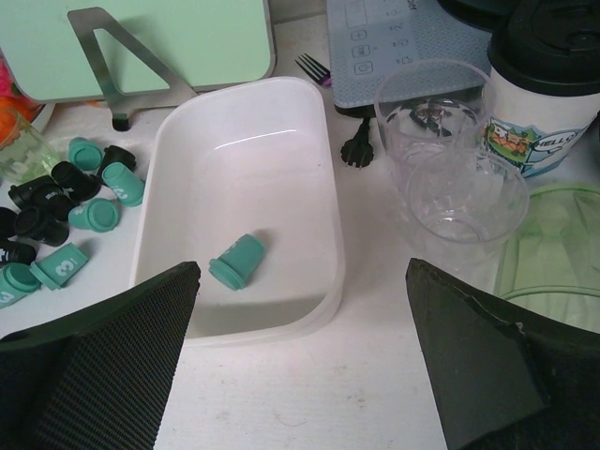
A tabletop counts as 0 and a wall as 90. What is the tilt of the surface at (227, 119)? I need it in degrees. 82 deg
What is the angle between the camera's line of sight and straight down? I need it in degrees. 32 deg
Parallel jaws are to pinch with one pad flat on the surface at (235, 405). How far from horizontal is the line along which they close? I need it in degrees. 90 deg
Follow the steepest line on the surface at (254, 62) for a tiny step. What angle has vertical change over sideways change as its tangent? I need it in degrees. 61 deg
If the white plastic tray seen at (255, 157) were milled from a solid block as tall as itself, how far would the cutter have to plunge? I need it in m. 0.062 metres
